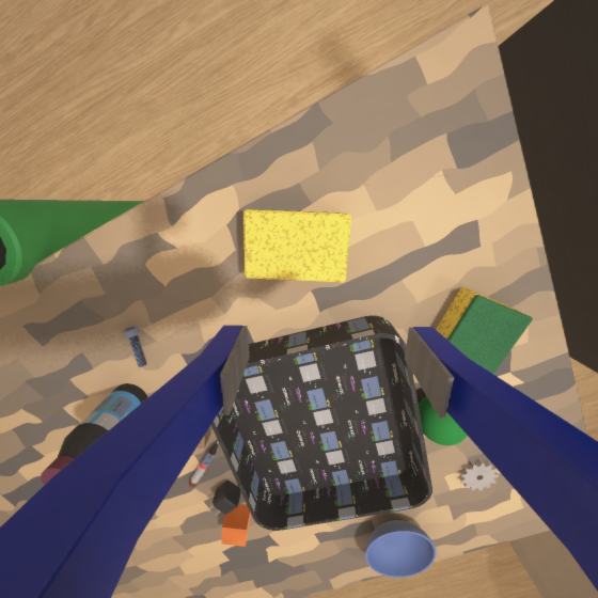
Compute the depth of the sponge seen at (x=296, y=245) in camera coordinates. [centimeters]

Around 26.8 centimeters

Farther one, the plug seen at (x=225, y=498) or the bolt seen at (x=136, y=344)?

The plug

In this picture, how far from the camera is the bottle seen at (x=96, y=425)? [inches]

Around 11.7 inches

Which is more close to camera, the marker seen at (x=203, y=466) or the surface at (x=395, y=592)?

The marker seen at (x=203, y=466)

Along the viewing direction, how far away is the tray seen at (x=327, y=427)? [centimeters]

Around 37.5 centimeters

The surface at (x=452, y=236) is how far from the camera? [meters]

Around 0.298 meters

